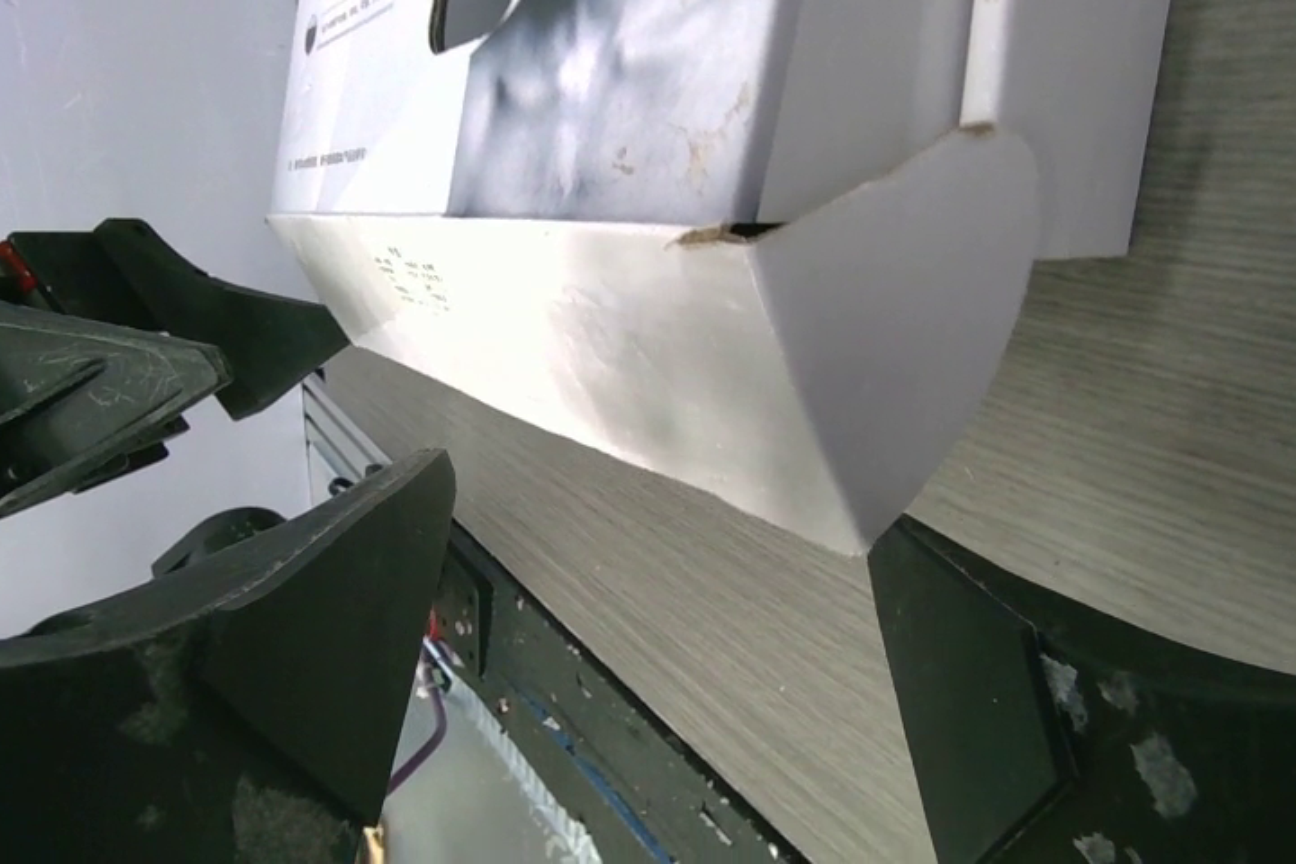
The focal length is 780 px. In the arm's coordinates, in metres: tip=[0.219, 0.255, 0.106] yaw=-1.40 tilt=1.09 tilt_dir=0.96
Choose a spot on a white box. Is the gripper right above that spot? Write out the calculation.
White box: pixel (764, 359)
Where the gripper would land: (935, 458)
Offset right in the picture ≈ 0.043 m, ignoring height (the point only appears left of the landing spot because of the viewpoint)
Offset up in the picture ≈ 0.035 m
Picture right, in the arm's axes = (cos(yaw), sin(yaw)) = (cos(-1.40), sin(-1.40)) = (0.170, -0.985)
Picture up, in the arm's axes = (-sin(yaw), cos(yaw)) = (0.985, 0.170)
Move = offset right * picture right + offset up * picture up = 0.043 * (0.170, -0.985) + 0.035 * (0.985, 0.170) = (0.042, -0.036) m
Goal = tip + move = (0.219, 0.255) + (0.042, -0.036) = (0.261, 0.219) m
Length of the move = sqrt(0.042^2 + (-0.036)^2) = 0.055 m
Lined up (within 0.02 m)? 0.055 >= 0.02, so no
